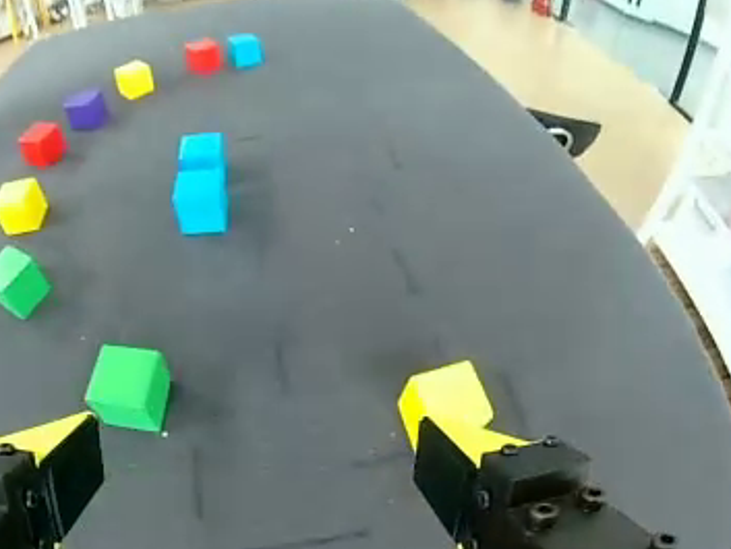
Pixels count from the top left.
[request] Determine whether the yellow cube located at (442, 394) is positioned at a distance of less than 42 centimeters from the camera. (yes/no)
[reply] yes
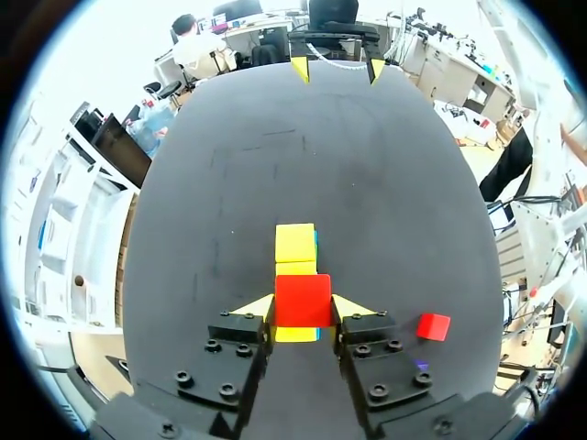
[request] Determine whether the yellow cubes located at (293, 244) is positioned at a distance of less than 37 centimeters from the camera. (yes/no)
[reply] yes
